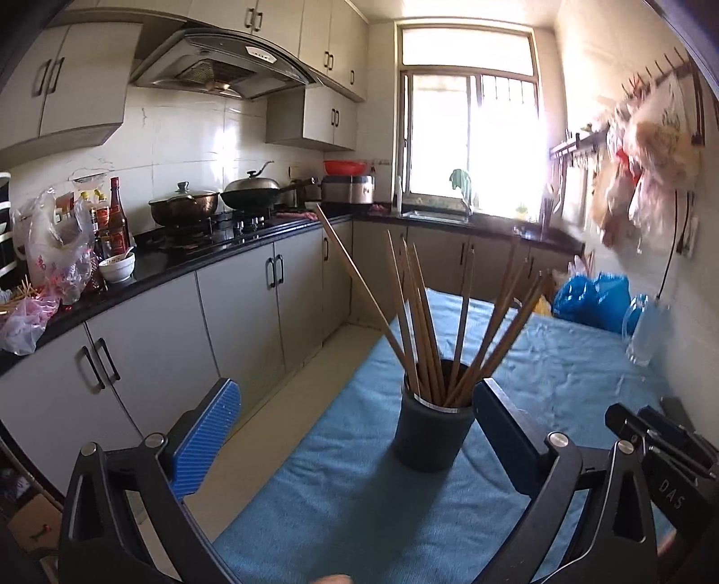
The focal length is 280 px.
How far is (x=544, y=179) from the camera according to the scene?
153.6 cm

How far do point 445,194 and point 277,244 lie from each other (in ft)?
4.947

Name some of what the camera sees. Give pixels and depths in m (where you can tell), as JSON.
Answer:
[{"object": "black countertop", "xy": [179, 265], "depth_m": 0.685}, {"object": "dark cylindrical holder", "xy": [431, 427], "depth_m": 0.216}, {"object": "lidded wok", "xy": [251, 191], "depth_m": 1.123}, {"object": "wrinkled light-blue cloth", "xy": [561, 373], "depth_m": 0.386}, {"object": "bright window", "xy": [467, 135]}]

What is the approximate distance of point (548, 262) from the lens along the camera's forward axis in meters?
1.282

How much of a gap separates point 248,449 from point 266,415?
21.0cm

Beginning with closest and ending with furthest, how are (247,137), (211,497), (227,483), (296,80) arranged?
(211,497) < (227,483) < (296,80) < (247,137)

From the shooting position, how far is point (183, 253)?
784mm

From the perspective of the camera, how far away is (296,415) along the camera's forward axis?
117.2cm

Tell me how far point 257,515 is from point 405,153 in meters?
2.317

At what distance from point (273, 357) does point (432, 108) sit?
2.143 meters

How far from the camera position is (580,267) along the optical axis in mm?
1007

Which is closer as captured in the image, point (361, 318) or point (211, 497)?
point (211, 497)

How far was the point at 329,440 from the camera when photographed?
0.926ft

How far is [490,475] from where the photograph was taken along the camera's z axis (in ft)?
0.759

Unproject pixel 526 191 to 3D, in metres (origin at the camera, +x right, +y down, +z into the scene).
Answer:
(1.280, -0.825, 1.678)

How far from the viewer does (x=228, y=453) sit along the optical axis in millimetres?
924

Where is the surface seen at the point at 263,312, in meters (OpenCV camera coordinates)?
(-0.389, 0.049, 1.097)

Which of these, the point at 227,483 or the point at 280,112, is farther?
the point at 280,112
